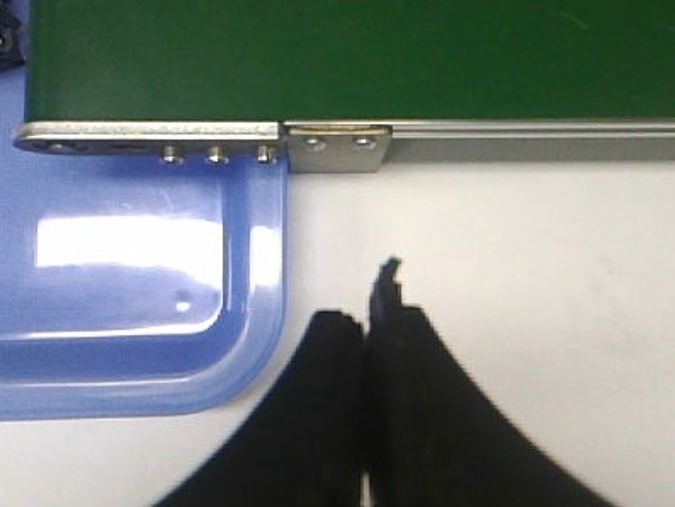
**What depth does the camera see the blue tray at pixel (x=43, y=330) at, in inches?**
12.2

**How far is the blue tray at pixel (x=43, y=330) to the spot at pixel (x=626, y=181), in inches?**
8.9

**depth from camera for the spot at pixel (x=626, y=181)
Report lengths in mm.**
325

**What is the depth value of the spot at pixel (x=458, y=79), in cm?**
25.4

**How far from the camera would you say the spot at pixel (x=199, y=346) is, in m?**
0.304

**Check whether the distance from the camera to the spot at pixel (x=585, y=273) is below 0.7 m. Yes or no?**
Yes.

